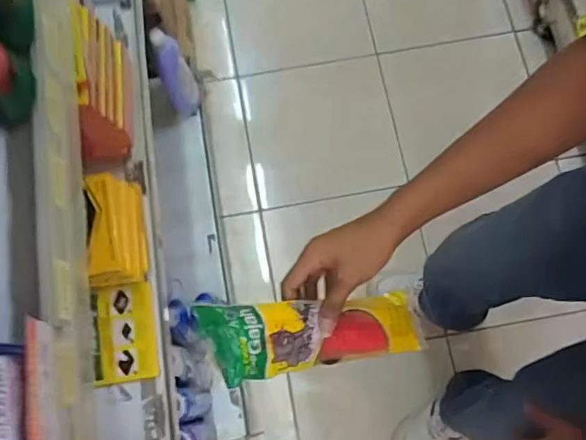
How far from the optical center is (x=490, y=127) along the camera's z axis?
45.7cm

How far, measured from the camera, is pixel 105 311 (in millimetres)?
807

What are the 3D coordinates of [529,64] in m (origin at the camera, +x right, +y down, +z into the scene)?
(0.670, -0.441, 1.536)

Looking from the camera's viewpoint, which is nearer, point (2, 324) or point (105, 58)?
point (2, 324)

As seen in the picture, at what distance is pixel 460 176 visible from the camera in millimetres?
479

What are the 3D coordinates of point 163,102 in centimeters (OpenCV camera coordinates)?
(-30.9, -27.9, 127.8)

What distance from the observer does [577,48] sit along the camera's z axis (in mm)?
425

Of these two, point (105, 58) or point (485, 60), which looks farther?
point (485, 60)

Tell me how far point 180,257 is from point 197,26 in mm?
736

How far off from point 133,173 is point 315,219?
0.632m

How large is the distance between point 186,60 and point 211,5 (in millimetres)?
458

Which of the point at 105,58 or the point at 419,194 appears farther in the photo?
the point at 105,58

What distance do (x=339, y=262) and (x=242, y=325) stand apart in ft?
0.354

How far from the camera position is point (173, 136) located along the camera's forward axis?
4.253 feet

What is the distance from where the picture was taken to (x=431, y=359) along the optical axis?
49.30 inches

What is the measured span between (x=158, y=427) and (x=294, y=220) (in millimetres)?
738

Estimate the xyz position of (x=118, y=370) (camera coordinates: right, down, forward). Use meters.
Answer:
(-0.258, 0.222, 0.778)

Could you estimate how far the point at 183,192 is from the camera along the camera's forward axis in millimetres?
1303

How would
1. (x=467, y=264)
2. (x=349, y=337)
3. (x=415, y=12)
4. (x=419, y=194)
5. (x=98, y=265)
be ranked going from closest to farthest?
(x=419, y=194) < (x=349, y=337) < (x=98, y=265) < (x=467, y=264) < (x=415, y=12)

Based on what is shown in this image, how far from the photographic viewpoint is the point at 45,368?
0.397 m

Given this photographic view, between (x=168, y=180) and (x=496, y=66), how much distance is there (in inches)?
38.57

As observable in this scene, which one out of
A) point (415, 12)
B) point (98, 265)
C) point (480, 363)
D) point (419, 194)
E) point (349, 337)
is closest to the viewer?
point (419, 194)

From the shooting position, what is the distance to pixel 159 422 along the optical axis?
0.769 metres
